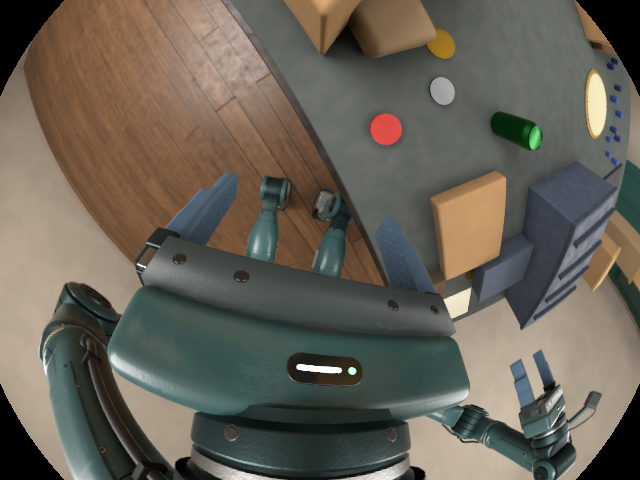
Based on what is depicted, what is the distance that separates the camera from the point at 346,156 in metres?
0.406

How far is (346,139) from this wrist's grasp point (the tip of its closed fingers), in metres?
0.296

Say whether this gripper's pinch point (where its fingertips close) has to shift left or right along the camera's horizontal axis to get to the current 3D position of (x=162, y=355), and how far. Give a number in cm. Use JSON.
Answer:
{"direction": "left", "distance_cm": 2.9}

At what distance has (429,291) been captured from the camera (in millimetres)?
99

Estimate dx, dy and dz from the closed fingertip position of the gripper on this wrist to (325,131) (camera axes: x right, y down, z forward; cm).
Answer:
(1.7, -18.6, 22.3)

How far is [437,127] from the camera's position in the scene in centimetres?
35.3

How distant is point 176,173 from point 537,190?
1.803m

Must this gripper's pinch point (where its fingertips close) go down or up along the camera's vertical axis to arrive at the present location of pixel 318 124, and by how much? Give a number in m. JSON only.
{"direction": "up", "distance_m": 0.197}

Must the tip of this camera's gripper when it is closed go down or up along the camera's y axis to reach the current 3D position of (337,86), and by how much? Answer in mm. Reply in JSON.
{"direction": "up", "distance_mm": 257}

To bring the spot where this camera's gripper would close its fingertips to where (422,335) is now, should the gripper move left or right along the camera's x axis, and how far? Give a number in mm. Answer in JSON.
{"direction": "right", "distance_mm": 42}

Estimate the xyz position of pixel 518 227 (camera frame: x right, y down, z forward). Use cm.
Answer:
(69.6, -4.4, 50.8)

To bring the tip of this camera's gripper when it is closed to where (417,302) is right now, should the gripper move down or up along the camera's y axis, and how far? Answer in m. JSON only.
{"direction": "down", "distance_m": 0.049}

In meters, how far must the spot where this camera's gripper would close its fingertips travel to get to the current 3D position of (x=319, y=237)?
1.333

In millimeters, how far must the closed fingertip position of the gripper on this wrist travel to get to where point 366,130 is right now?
306

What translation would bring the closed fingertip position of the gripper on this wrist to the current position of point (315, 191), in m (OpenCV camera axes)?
(-0.021, -0.270, 1.113)

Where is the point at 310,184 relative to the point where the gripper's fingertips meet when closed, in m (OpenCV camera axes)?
(-0.051, -0.307, 1.083)

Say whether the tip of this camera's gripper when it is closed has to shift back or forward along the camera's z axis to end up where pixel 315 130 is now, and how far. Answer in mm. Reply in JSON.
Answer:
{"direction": "forward", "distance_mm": 222}

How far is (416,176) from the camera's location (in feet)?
1.403

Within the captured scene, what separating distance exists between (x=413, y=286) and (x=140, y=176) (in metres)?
1.785

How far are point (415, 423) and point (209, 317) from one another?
2834 millimetres
